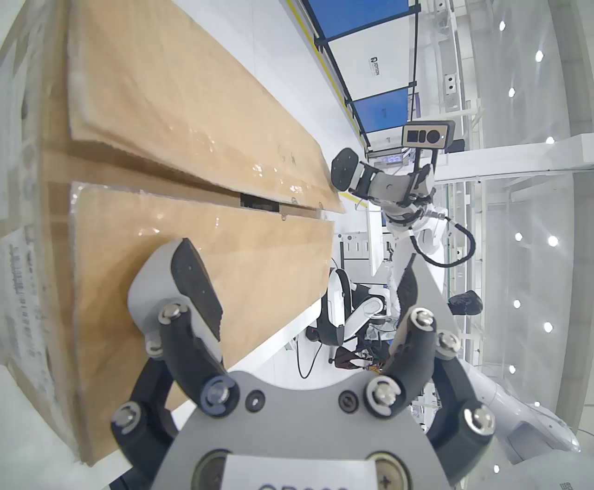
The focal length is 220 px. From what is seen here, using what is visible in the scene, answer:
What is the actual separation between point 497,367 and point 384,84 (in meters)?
6.806

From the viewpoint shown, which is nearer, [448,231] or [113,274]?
[113,274]

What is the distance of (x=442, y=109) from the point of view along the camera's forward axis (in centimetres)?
479.8

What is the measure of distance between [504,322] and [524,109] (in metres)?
4.807

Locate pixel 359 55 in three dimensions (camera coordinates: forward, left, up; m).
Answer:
(2.691, -0.724, 2.409)

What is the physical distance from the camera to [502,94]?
4.343 meters

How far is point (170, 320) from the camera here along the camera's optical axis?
0.076 m

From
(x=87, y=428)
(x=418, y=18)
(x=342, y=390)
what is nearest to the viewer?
(x=342, y=390)

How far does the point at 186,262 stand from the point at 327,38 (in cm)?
337.9

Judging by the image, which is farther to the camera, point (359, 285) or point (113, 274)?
point (359, 285)

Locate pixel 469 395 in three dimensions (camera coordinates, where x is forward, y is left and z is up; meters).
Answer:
(0.066, -0.053, -0.048)

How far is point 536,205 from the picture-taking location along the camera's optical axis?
4.413 metres

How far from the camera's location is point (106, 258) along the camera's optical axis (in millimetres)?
86

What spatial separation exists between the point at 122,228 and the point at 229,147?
0.087 metres

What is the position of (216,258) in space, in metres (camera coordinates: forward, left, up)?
(0.145, 0.056, -0.009)

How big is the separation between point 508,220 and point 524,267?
1.185 meters

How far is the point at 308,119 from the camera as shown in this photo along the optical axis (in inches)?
94.08

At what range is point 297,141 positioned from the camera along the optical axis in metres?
0.257

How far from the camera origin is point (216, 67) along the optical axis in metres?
0.146

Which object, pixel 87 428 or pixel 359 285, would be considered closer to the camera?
pixel 87 428

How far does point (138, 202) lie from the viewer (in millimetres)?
96

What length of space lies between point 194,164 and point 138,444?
11.9 cm

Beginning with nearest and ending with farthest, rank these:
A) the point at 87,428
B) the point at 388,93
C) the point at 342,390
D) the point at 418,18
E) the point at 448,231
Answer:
the point at 342,390, the point at 87,428, the point at 448,231, the point at 418,18, the point at 388,93
